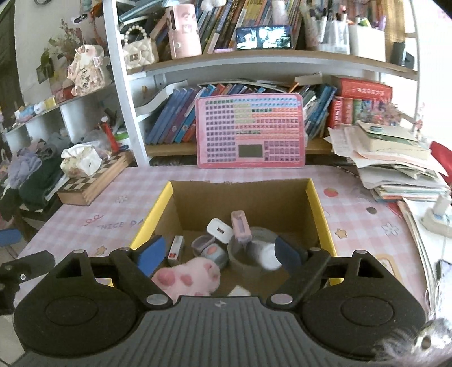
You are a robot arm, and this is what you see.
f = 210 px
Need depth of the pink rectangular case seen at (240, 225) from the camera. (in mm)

Approx. 324 millimeters.

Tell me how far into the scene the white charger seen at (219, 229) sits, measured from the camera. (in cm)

Approx. 33.3 centimeters.

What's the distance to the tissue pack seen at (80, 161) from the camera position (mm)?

Approx. 546 millimeters.

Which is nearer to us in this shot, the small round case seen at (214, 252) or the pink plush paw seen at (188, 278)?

The pink plush paw.

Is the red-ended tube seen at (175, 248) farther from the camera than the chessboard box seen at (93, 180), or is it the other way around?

The chessboard box.

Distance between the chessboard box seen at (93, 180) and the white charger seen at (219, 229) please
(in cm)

Approx. 45.0 centimeters.

